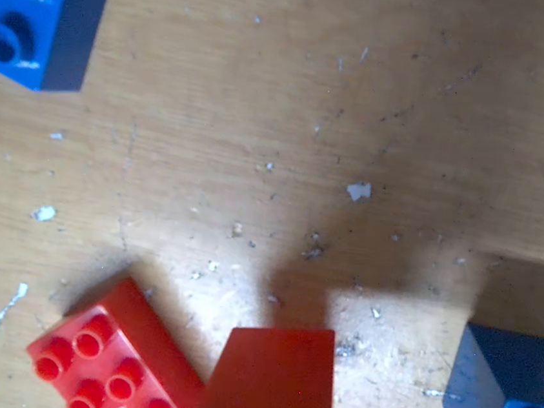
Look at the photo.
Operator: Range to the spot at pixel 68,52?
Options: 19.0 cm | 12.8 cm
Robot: 12.8 cm
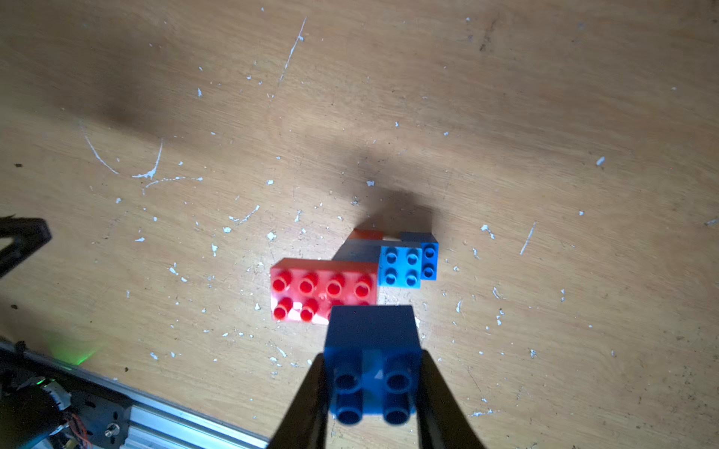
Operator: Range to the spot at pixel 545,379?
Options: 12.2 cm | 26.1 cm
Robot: 26.1 cm
